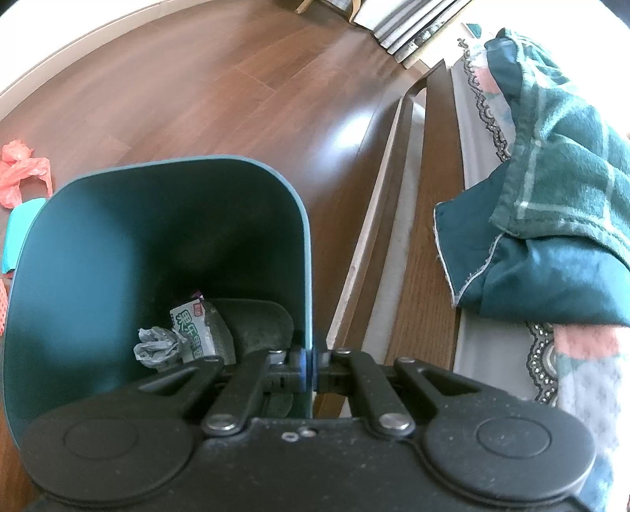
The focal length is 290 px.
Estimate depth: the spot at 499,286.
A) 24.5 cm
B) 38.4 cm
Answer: A) 24.5 cm
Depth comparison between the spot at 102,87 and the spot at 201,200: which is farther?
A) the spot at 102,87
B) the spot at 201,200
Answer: A) the spot at 102,87
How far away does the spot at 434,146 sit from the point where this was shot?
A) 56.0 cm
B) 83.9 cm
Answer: A) 56.0 cm
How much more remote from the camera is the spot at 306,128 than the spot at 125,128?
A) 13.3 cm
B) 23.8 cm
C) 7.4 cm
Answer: B) 23.8 cm
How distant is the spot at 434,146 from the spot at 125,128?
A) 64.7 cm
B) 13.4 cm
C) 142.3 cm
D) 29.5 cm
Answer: A) 64.7 cm
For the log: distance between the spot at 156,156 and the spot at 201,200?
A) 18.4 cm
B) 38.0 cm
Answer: B) 38.0 cm
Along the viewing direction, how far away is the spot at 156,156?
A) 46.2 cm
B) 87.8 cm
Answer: A) 46.2 cm
